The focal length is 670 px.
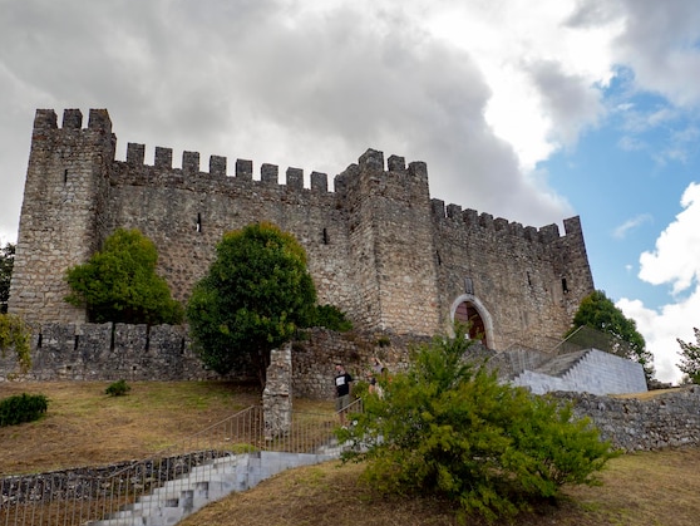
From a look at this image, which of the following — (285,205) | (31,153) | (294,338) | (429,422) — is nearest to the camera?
(429,422)

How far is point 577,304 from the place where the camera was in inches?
1390

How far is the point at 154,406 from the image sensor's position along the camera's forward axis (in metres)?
16.8

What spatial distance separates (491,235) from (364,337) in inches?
590

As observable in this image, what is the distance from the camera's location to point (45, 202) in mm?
23369

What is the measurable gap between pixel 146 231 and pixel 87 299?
15.3 feet

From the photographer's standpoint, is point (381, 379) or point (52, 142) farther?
point (52, 142)

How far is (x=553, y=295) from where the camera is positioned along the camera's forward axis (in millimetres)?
35595

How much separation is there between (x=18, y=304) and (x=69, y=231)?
2996mm

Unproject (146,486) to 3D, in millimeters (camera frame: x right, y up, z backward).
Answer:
(-3538, -3875, -11618)

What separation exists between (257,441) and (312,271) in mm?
13992

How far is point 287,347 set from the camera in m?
17.4

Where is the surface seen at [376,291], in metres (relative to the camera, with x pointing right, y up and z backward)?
(1.05, -1.13, -26.26)

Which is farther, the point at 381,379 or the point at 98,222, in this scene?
the point at 98,222

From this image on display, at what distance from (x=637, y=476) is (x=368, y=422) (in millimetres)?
5842

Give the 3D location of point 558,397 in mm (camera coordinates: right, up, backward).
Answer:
(4929, -3169, -15959)

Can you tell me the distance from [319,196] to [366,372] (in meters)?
11.1

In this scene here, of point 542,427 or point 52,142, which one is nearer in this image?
point 542,427

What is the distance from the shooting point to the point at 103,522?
1002 cm

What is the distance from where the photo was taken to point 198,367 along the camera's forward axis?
66.6 feet

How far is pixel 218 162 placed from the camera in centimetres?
2841

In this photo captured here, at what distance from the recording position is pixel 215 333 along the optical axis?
18064mm

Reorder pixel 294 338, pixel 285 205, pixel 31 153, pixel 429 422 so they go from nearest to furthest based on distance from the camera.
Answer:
pixel 429 422
pixel 294 338
pixel 31 153
pixel 285 205
